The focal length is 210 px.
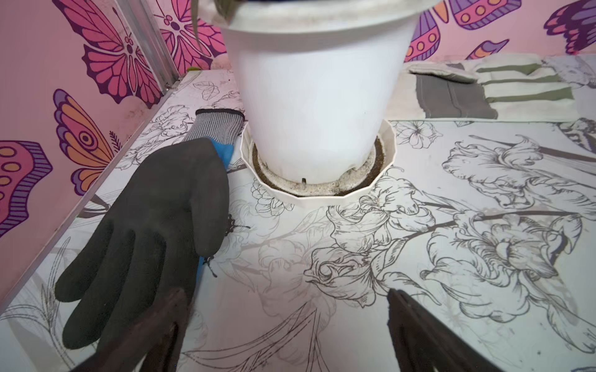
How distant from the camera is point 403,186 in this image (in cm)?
20.3

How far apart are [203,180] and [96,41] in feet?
1.036

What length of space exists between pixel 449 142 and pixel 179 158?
0.290 m

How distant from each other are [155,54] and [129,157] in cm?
24.2

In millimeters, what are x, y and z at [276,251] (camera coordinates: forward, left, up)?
(176, 10, -55)

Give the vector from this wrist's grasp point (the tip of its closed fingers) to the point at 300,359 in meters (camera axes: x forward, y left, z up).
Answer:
(0.037, -0.008, -0.055)

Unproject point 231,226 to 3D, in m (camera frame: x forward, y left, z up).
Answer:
(0.195, 0.053, -0.038)

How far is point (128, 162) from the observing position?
26.3cm

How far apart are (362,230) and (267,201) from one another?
9.1 centimetres

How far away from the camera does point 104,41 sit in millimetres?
327

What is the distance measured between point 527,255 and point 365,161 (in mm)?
136

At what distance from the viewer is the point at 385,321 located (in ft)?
0.461

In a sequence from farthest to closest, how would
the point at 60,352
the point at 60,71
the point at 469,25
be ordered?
1. the point at 469,25
2. the point at 60,71
3. the point at 60,352

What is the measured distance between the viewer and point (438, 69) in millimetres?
297

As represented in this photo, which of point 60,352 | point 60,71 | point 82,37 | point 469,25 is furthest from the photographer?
point 469,25

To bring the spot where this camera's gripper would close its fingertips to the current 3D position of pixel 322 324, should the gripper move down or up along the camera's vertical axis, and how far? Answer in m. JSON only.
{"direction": "down", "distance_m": 0.040}

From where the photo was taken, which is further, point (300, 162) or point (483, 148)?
point (483, 148)

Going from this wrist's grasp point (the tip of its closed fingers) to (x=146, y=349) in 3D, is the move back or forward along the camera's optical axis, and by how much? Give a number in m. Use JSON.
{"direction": "back", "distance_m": 0.025}

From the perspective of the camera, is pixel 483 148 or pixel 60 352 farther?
pixel 483 148

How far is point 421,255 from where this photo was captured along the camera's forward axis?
0.163 metres

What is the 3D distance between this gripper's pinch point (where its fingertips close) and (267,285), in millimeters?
72

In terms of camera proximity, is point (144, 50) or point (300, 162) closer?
point (300, 162)

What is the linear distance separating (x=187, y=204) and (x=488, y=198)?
0.878ft

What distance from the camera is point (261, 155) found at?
0.214 meters

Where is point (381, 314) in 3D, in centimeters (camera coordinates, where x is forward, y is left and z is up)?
(14.3, -6.4, -8.5)

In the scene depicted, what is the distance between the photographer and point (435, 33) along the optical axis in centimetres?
33.5

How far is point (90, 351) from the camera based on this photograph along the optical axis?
0.477ft
